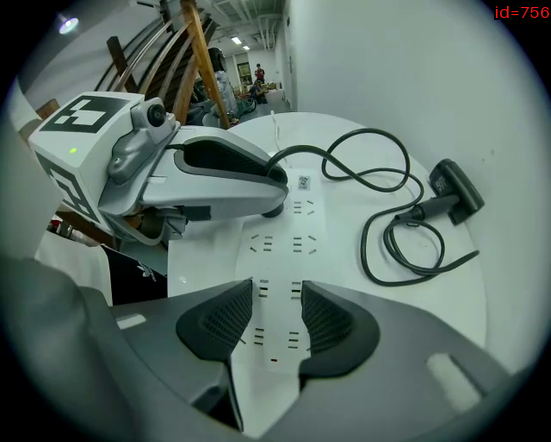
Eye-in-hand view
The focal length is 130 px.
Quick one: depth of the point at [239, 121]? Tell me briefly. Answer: It's about 2419 millimeters away.
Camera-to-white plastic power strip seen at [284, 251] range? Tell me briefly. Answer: It's 117 millimeters away.
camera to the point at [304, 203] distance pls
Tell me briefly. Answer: Close to 135 millimeters.
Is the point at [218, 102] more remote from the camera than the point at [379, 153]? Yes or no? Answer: Yes
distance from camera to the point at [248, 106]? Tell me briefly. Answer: It's 2648 millimeters away.
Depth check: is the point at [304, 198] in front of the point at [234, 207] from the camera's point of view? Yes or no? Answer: No
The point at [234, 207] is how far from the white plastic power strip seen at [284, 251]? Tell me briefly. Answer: It comes to 59 millimeters.
